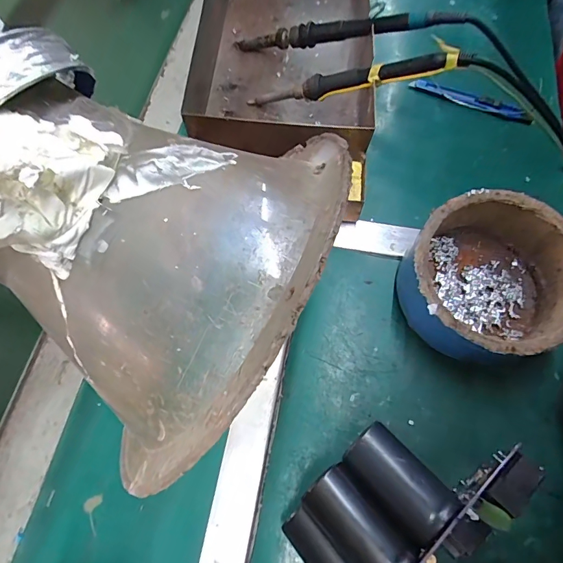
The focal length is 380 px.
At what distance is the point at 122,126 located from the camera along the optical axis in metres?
0.18

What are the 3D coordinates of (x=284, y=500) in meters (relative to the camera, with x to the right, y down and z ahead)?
(0.002, 0.156, 0.273)

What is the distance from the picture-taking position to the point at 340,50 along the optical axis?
393 mm

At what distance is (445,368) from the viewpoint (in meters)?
0.31

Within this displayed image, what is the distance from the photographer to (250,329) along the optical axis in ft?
0.48

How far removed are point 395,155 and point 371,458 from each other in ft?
0.94

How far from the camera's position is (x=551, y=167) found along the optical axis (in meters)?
0.38

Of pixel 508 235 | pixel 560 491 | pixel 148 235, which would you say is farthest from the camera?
pixel 508 235

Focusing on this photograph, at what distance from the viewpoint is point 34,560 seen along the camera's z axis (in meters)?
0.25

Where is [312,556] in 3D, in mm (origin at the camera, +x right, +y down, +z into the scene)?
(19, 169, 236)

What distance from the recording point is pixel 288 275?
5.91 inches

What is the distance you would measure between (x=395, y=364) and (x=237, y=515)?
0.527ft

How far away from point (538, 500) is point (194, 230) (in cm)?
30.8

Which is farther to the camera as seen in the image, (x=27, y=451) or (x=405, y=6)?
(x=405, y=6)

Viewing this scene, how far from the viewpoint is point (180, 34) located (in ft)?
1.50

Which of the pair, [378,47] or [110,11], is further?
[110,11]

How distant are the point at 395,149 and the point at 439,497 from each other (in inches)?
12.08

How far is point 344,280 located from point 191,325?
0.21 m

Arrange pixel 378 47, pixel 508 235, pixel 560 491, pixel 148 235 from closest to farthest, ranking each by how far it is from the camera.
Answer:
pixel 148 235, pixel 560 491, pixel 508 235, pixel 378 47

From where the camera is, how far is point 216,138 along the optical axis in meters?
0.34

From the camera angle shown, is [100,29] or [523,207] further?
[100,29]

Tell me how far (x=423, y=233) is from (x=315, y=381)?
14.1cm

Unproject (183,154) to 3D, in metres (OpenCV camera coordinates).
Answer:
(-0.044, -0.057, 0.173)
